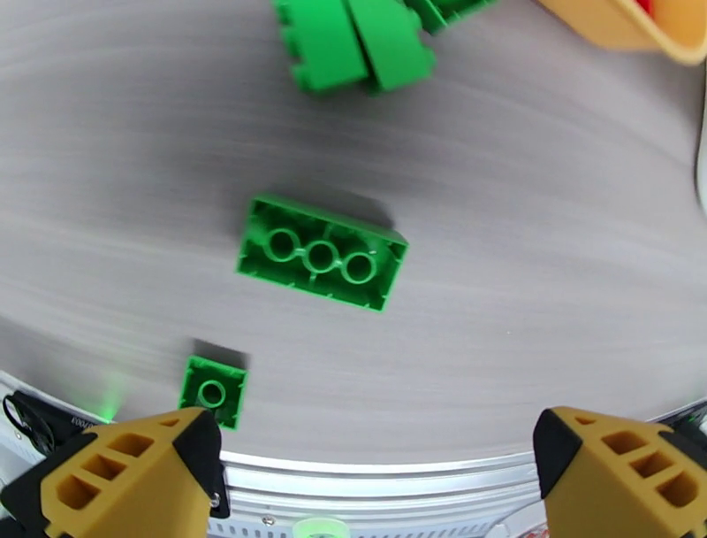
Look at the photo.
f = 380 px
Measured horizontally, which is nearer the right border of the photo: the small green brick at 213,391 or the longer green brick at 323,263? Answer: the longer green brick
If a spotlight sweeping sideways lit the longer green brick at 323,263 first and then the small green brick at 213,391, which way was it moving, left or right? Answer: left
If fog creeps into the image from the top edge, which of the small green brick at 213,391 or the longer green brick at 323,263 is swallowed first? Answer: the longer green brick
